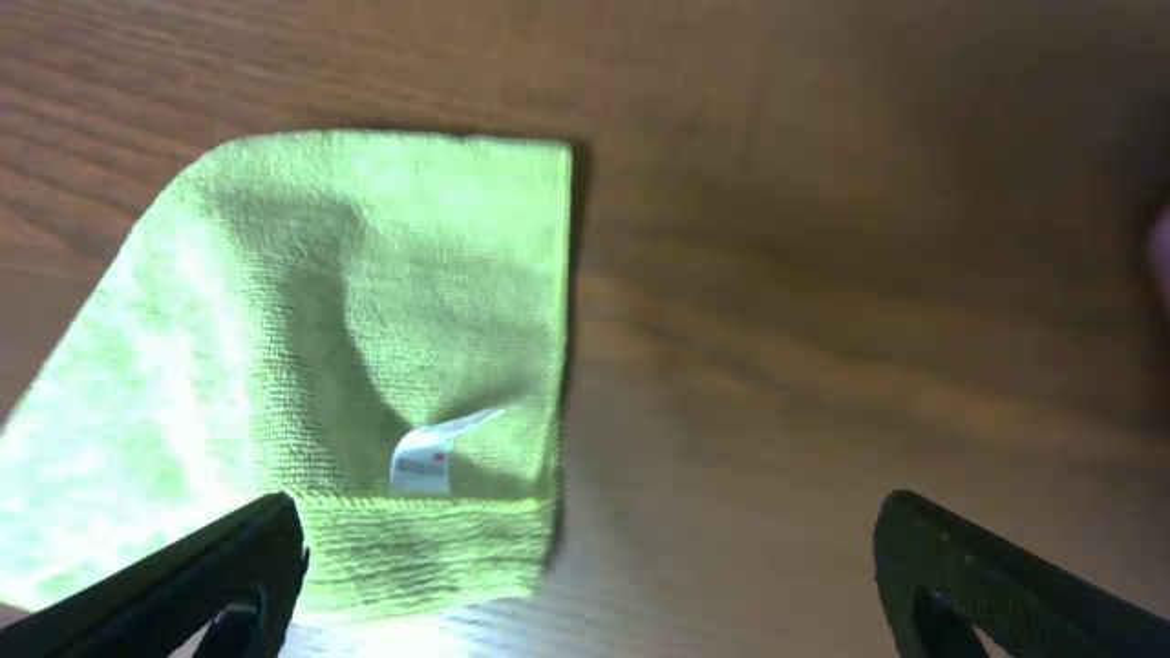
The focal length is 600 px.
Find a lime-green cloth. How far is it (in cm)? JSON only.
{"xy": [322, 311], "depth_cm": 20.0}
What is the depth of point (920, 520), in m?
0.085
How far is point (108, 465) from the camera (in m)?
0.221
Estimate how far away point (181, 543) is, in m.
0.075
